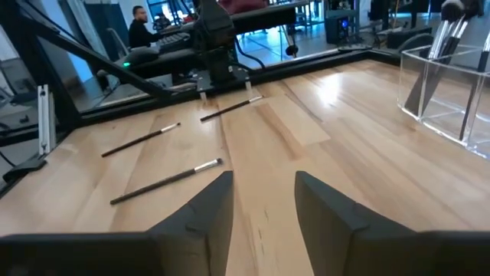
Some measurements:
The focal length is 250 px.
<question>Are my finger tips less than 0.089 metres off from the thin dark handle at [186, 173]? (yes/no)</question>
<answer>no</answer>
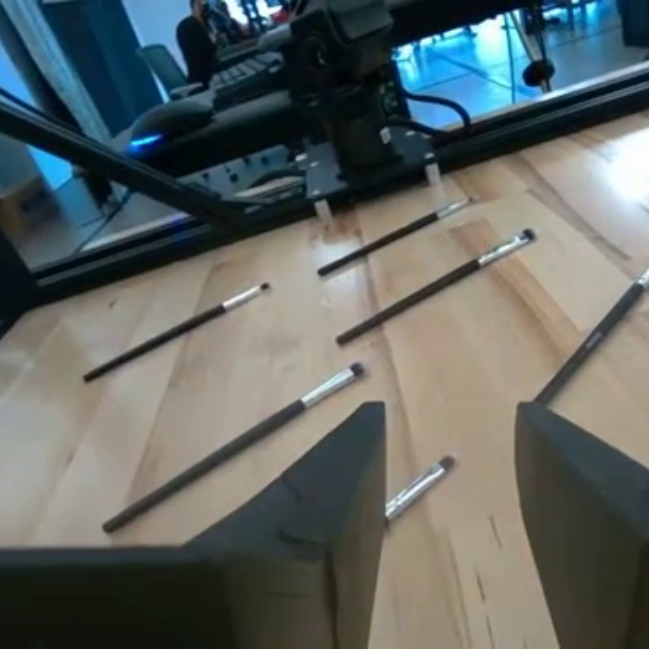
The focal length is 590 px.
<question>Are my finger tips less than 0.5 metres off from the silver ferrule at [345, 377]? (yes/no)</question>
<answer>yes</answer>
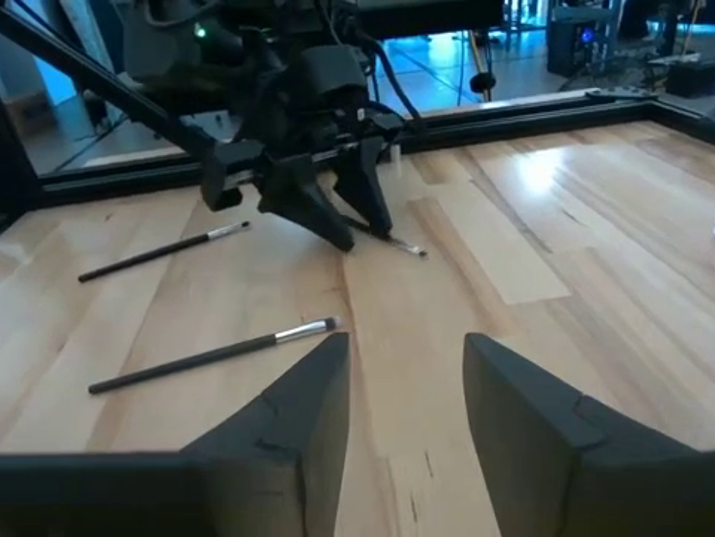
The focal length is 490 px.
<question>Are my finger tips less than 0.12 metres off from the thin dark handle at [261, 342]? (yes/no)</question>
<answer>no</answer>
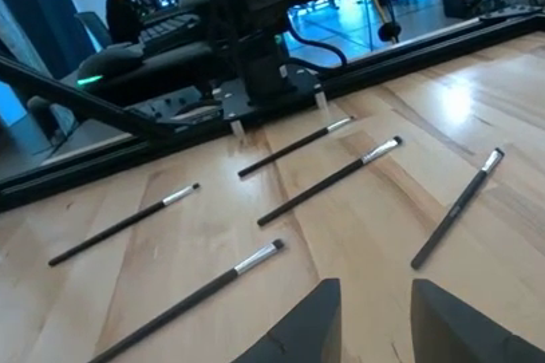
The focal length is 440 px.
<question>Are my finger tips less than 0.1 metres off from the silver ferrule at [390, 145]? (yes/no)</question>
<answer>no</answer>
